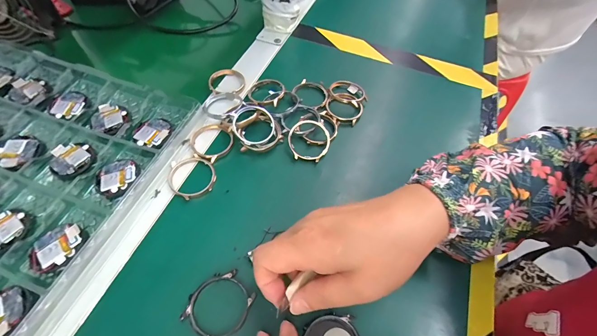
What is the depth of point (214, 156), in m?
0.32
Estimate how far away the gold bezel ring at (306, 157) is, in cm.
32.3
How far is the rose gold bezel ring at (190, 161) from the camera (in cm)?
29.5
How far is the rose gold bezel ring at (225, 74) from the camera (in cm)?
37.3
